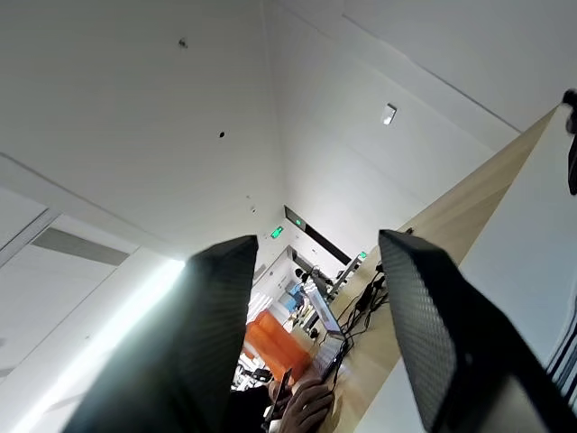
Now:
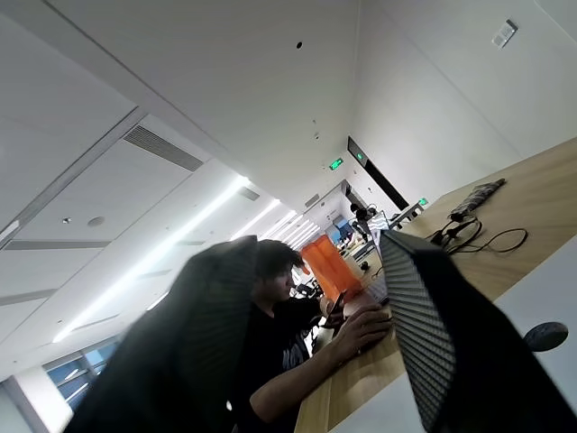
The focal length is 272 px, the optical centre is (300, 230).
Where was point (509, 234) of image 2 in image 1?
hidden
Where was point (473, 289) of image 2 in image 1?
on the gripper
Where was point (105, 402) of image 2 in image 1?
on the gripper
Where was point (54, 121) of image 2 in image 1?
out of view
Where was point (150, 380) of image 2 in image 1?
on the gripper
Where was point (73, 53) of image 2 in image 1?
out of view
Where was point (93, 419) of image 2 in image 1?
on the gripper
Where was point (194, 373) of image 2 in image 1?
on the gripper
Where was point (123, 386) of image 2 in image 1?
on the gripper
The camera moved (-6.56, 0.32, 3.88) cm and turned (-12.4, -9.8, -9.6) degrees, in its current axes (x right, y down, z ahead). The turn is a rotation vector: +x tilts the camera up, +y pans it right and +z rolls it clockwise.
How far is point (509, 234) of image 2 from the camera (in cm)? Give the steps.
Same point in image 1: hidden, so can't triangulate
Estimated depth ≈ 60.5 cm
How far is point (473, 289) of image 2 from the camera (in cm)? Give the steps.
Same point in image 1: it moves with the camera, so can't triangulate
Estimated depth ≈ 6.3 cm
